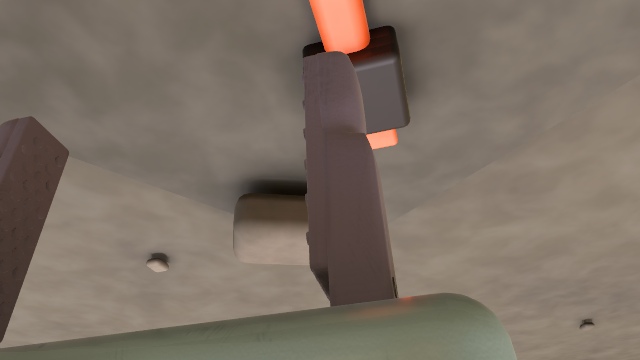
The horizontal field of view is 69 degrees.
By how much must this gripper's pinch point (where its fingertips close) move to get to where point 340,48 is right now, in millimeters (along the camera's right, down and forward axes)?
(14, -47, 137)

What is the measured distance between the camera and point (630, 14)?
0.857 feet

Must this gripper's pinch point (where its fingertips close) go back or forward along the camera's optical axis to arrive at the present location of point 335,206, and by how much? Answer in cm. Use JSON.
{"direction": "back", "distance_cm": 3.4}

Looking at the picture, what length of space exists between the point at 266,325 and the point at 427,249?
0.459 meters

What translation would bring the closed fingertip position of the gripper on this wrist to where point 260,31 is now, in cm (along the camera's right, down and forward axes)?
(-3.0, -5.9, 14.5)

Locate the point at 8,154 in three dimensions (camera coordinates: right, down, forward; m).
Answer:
(-0.076, -0.006, 0.114)

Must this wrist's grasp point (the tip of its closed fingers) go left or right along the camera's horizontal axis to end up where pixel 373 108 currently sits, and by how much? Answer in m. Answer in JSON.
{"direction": "right", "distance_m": 0.035}

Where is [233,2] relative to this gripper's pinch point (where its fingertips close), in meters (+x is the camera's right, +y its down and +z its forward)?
(-0.043, -0.069, 0.130)

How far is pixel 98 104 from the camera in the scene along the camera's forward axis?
301mm

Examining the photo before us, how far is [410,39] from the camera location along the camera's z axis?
269 millimetres

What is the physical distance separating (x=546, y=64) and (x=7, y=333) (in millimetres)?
748

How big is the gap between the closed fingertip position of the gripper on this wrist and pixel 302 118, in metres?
0.203

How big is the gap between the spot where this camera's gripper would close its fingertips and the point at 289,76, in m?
0.177

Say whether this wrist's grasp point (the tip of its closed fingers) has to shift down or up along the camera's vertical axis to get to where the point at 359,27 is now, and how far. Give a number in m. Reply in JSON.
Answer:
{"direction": "up", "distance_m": 0.055}

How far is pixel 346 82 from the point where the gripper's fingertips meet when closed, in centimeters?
1.8

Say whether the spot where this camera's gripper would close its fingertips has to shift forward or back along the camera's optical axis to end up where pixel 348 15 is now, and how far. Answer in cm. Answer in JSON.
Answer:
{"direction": "forward", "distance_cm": 12.0}

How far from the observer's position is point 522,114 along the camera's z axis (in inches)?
12.73

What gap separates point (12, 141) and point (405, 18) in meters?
0.204

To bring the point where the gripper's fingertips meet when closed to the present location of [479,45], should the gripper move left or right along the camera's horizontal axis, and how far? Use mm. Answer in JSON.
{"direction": "right", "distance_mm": 97}

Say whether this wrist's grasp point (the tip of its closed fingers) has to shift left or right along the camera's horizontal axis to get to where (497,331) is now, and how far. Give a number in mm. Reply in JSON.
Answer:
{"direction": "right", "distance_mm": 24}
